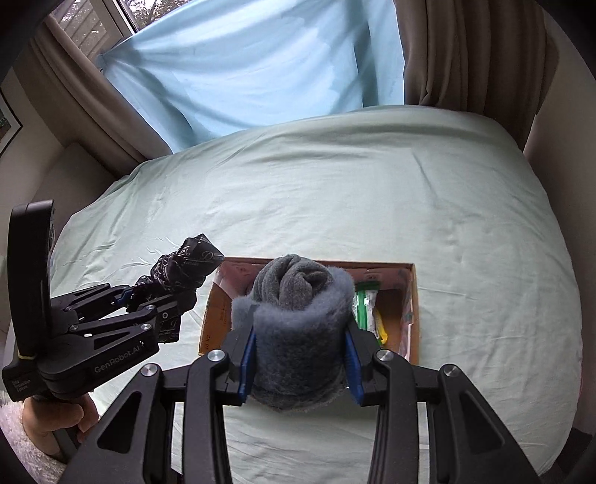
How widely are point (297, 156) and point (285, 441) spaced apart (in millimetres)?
636

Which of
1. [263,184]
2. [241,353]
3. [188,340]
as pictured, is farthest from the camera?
[263,184]

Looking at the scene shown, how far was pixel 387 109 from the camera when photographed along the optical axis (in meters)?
0.54

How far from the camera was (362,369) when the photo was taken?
7.1 centimetres

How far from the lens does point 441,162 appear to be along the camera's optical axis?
17.57 inches

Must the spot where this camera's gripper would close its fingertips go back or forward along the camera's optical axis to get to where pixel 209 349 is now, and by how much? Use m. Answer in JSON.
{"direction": "forward", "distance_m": 0.192}

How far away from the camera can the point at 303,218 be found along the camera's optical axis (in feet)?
1.58

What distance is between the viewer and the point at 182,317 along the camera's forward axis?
17.67 inches

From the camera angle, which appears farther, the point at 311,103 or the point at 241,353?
the point at 311,103

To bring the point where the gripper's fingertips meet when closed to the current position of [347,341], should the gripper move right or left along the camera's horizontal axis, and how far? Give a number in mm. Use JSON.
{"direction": "right", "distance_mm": 20}

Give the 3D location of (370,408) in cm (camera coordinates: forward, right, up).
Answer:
(28.4, 11.3, -24.1)

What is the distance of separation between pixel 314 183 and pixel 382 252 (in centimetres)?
23.2

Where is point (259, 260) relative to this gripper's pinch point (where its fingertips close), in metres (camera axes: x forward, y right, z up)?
(0.225, -0.061, 0.027)

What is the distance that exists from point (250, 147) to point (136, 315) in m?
0.62

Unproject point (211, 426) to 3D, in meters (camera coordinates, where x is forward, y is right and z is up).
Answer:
(0.045, -0.023, -0.046)

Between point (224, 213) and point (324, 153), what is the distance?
0.987 ft

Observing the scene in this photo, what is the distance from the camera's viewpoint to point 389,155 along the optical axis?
0.50m

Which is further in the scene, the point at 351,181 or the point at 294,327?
the point at 351,181

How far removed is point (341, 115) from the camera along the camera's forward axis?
1.814 ft

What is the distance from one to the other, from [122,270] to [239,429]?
610 mm

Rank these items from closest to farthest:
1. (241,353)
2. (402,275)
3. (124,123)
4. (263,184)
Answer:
(241,353), (402,275), (263,184), (124,123)

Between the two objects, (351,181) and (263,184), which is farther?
(263,184)

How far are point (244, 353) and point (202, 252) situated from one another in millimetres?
108

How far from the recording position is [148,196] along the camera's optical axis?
744mm

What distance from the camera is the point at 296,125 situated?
582mm

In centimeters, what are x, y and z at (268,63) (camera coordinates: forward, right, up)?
(63.1, -10.8, 71.2)

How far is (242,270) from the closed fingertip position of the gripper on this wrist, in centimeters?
28.4
